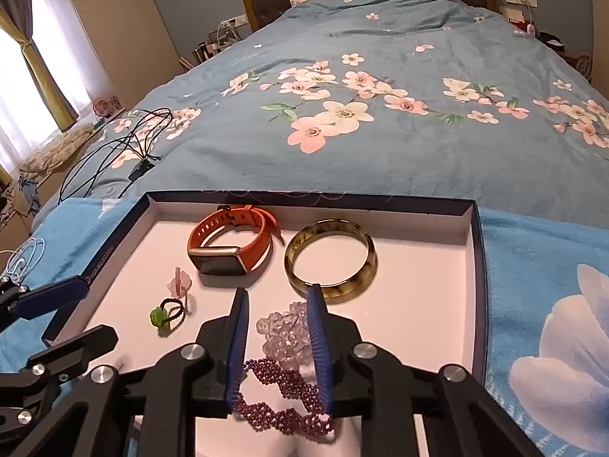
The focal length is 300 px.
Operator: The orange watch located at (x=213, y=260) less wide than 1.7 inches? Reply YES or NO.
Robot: NO
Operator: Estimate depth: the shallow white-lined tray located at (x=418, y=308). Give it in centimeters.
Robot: 15.7 centimeters
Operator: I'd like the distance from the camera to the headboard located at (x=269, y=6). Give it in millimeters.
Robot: 1760 millimeters
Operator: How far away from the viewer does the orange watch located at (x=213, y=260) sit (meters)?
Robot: 0.209 meters
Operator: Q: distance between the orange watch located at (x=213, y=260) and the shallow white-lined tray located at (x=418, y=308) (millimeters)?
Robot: 141 millimeters
